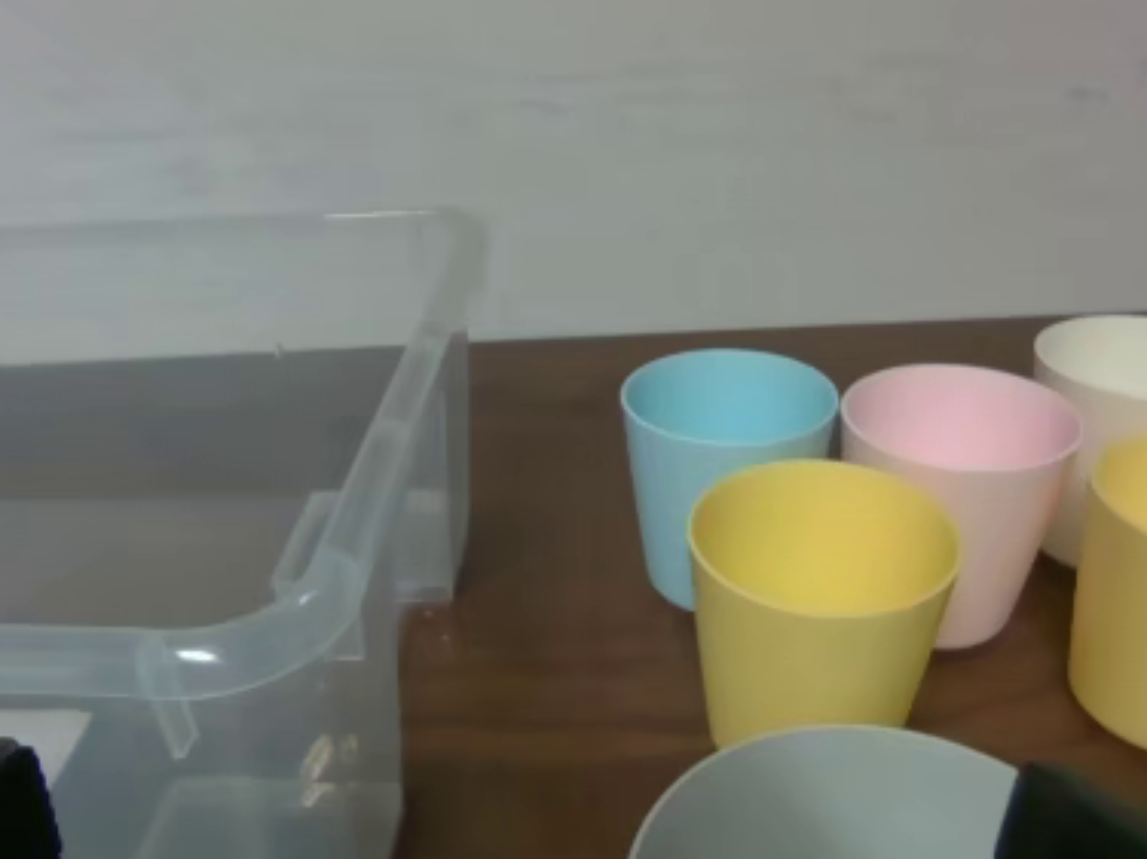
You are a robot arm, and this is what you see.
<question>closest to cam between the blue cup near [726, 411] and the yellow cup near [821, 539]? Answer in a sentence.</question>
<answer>The blue cup near [726, 411] and the yellow cup near [821, 539] differ in depth, and the closer of them is the yellow cup.</answer>
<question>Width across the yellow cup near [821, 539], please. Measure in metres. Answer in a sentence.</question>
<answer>To grasp the yellow cup near [821, 539], the gripper must open about 0.07 m.</answer>
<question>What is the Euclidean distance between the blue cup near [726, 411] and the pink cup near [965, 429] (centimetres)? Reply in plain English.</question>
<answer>Straight-line distance, the blue cup near [726, 411] to the pink cup near [965, 429]: 9 cm.</answer>
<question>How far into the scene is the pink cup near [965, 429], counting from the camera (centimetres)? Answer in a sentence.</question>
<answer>In camera coordinates, the pink cup near [965, 429] has a depth of 36 cm.</answer>
